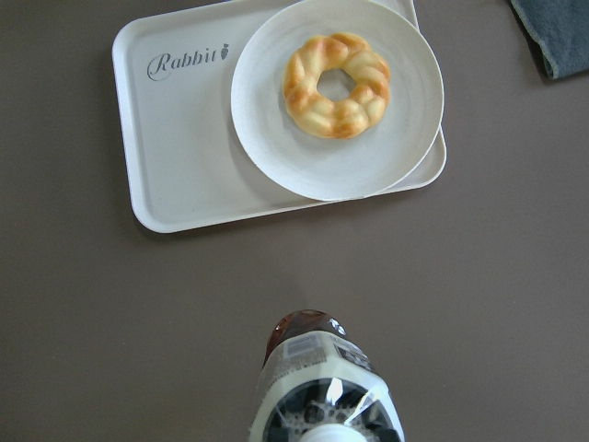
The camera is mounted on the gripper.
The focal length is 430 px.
What distance is the spot at pixel x=213, y=73 from the camera at?
Options: 43.6 cm | 87.9 cm | 21.6 cm
43.6 cm
Give me the depth of the spot at pixel x=191, y=225.
Options: 85.2 cm | 41.1 cm
41.1 cm
Distance, the spot at pixel x=191, y=225 to the spot at pixel x=359, y=330?
Options: 28.2 cm | 18.8 cm | 42.3 cm
18.8 cm
distance from camera to the spot at pixel x=76, y=178?
Options: 68.4 cm | 43.0 cm
43.0 cm
Estimate depth: the spot at pixel x=439, y=423.
Options: 138.4 cm | 73.4 cm | 260.9 cm | 39.0 cm
39.0 cm
